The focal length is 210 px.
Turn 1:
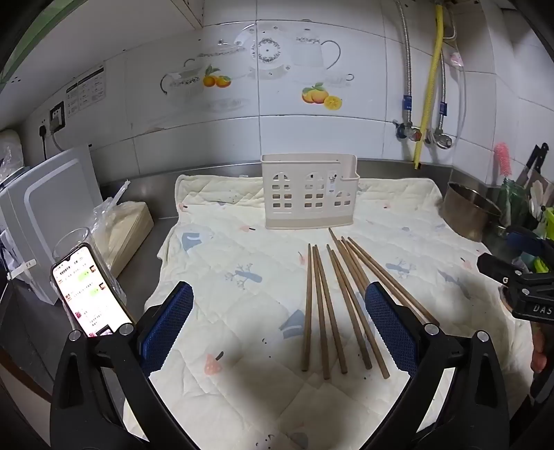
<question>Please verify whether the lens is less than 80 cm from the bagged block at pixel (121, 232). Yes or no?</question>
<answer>yes</answer>
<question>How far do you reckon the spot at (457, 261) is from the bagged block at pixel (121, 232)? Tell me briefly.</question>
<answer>Just about 68.9 cm.</answer>
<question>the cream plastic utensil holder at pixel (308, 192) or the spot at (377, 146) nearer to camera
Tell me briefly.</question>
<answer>the cream plastic utensil holder at pixel (308, 192)</answer>
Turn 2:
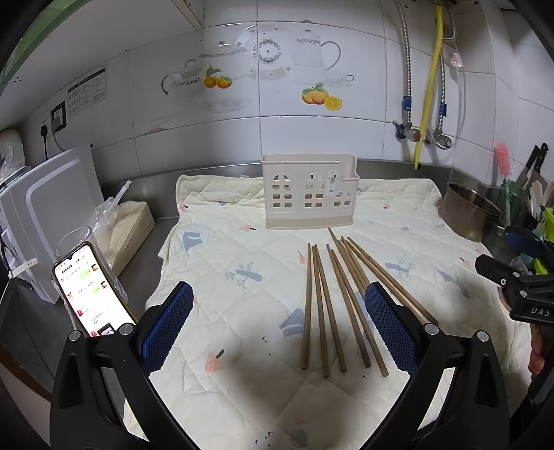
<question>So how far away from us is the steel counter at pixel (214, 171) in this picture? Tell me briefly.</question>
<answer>Estimated at 47.2 cm.</answer>
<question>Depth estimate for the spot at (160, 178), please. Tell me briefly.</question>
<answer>Around 46.2 cm.</answer>
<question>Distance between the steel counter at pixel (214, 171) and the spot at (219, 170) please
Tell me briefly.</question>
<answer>It's about 1.2 cm.</answer>
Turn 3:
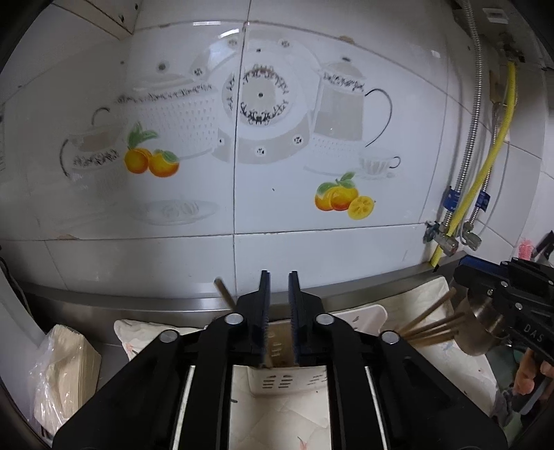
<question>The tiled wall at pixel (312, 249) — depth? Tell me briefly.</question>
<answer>Approximately 30.2 cm.</answer>
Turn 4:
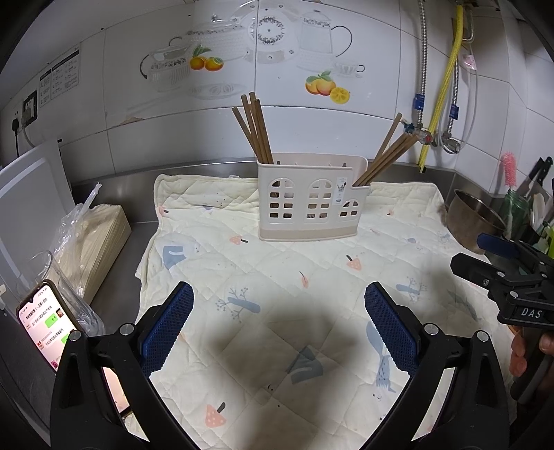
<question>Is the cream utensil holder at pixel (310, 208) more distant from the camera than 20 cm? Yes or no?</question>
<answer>yes</answer>
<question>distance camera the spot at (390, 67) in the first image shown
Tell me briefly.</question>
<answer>Its depth is about 38.8 cm.</answer>
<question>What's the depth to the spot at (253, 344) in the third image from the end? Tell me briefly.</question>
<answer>22.4 cm, roughly.</answer>
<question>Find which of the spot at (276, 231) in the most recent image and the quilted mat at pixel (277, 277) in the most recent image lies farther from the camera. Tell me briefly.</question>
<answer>The spot at (276, 231) in the most recent image is the farther one.</answer>
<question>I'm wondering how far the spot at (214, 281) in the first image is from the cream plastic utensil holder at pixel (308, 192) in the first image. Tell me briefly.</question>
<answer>23.2 cm or so.</answer>
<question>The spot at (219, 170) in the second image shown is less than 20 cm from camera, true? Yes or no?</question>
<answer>no</answer>
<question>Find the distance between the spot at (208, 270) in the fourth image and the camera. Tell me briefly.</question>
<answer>I'd say 31.0 cm.</answer>
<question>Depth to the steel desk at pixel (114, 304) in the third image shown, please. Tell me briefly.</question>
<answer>Maybe 24.0 cm.</answer>
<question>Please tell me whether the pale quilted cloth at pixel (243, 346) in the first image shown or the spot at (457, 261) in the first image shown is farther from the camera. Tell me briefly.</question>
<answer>The spot at (457, 261) in the first image shown, it's more distant.</answer>
